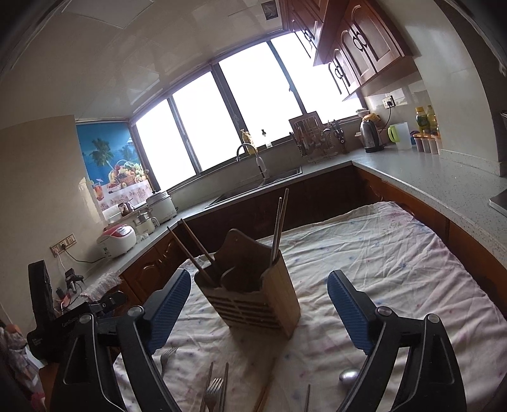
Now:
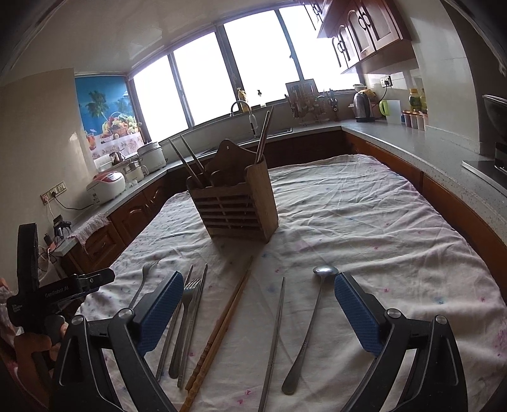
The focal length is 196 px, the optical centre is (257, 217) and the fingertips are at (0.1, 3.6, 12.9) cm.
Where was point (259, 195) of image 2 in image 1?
[278, 300]
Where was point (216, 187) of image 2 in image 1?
[230, 291]
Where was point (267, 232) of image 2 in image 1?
[289, 329]
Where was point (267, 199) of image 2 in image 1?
[287, 300]
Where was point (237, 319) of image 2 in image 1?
out of view
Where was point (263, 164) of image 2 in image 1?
[280, 263]
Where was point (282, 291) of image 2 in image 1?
[307, 399]
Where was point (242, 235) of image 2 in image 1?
[262, 331]
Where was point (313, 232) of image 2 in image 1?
[338, 326]
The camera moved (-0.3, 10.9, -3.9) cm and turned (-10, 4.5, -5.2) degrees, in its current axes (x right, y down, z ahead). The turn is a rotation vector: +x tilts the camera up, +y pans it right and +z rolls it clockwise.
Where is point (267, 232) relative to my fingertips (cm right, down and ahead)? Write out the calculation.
In image 1: (289, 329)
Lens distortion: too large to triangulate
Depth ≈ 35.1 cm
Right of the camera = (x - centre x) · depth / focal length = (267 - 257) · 35.1 / 196 = 1.8 cm
Down from the camera = (y - centre y) · depth / focal length = (232 - 217) · 35.1 / 196 = 2.7 cm
From the fingertips = (right, down, depth) - fingertips = (1.8, 2.7, 35.1) - (0.1, 3.6, 12.9) = (1.7, -0.9, 22.2) cm
If I closed now, would that point be between the fingertips? no
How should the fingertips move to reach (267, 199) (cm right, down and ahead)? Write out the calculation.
In image 1: (287, 300)
Lens distortion: too large to triangulate
Depth ≈ 34.4 cm
Right of the camera = (x - centre x) · depth / focal length = (267 - 257) · 34.4 / 196 = 1.8 cm
Down from the camera = (y - centre y) · depth / focal length = (199 - 217) · 34.4 / 196 = -3.2 cm
From the fingertips = (right, down, depth) - fingertips = (1.8, -3.2, 34.4) - (0.1, 3.6, 12.9) = (1.7, -6.8, 21.5) cm
If I closed now, would that point be between the fingertips? no
